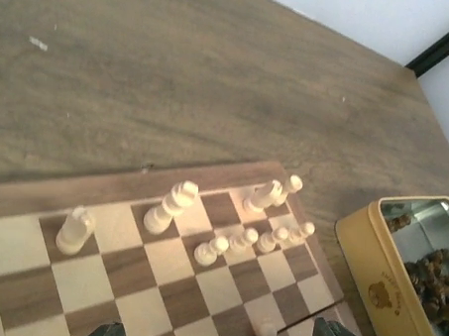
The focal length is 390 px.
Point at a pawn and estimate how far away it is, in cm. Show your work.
Location: (78, 227)
Edge pixels: (64, 224), (87, 239)
Span in the image = √((87 − 64)² + (239 − 224)²) = 27 px
Real span ≈ 1.5 cm
Depth = focal length × real span ÷ span in the image = 390 × 1.5 ÷ 27 = 21.7 cm
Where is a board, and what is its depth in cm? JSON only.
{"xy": [188, 314], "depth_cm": 25.9}
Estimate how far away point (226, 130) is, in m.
0.405
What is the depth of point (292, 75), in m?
0.531
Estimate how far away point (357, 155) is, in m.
0.529
